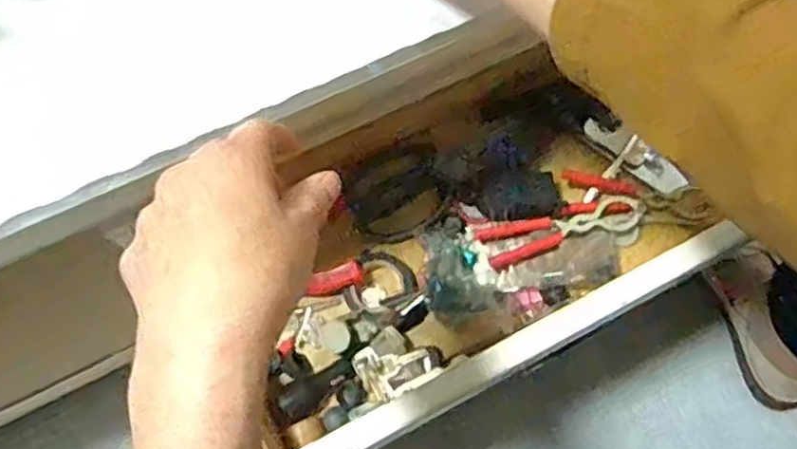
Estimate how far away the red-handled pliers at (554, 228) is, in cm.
68.2
